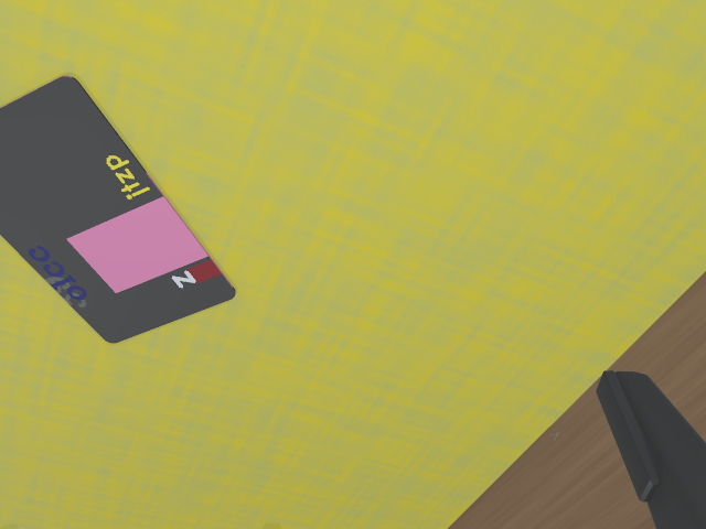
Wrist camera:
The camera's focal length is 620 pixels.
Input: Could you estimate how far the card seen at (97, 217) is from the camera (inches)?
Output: The depth is 7.5in.
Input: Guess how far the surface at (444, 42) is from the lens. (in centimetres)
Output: Somewhere near 16.1cm.
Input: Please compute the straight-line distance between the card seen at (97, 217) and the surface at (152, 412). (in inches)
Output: About 3.7in apart.
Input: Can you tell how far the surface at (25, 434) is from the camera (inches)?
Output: I'd say 10.0in.
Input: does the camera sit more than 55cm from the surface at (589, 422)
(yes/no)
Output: No
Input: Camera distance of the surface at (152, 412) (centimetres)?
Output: Looks like 24.9cm.
